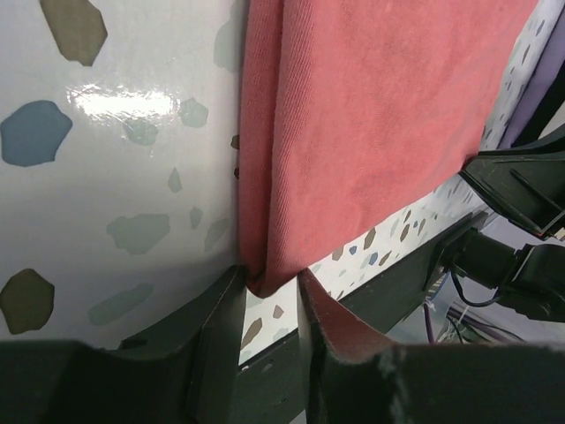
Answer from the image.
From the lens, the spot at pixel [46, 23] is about 7 centimeters away.
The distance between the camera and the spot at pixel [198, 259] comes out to 13 centimeters.
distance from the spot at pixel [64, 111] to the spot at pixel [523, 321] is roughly 85 centimeters
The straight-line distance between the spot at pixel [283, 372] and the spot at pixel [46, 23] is 22 centimeters.
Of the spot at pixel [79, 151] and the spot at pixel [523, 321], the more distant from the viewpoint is the spot at pixel [523, 321].
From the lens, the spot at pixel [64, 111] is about 8 centimeters away.
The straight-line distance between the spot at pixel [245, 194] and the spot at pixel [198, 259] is 3 centimeters.
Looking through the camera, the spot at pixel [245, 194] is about 12 centimeters away.
